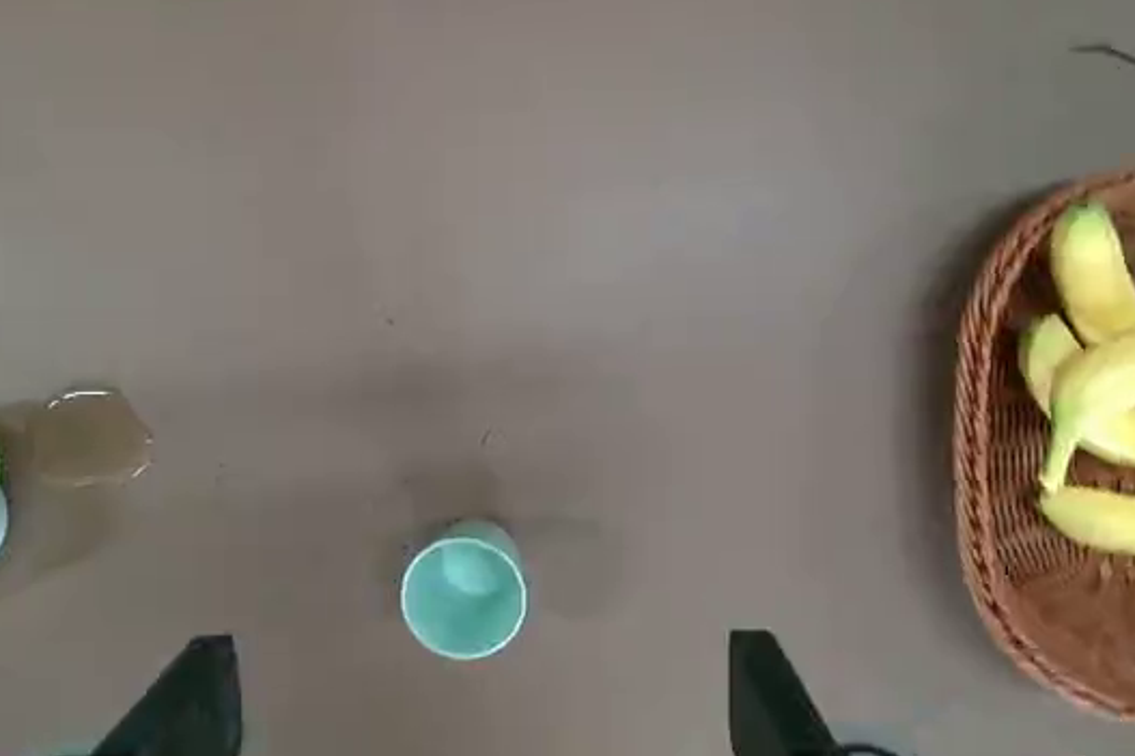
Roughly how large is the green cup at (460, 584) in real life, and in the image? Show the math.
Real size ≈ 8.3 cm
Edge pixels: (447, 530), (479, 657)
Size in the image = sqrt((479 - 447)^2 + (657 - 530)^2) = 131 px
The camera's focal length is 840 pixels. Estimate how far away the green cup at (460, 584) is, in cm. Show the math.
Depth = focal length * real size / size in the image = 840 * 8.3 / 131 = 53.2 cm
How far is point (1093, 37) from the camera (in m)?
0.552
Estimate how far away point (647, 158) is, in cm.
57.3
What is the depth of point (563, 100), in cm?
57.3
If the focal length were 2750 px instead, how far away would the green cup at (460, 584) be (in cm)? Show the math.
Depth = focal length * real size / size in the image = 2750 * 8.3 / 131 = 174.2 cm
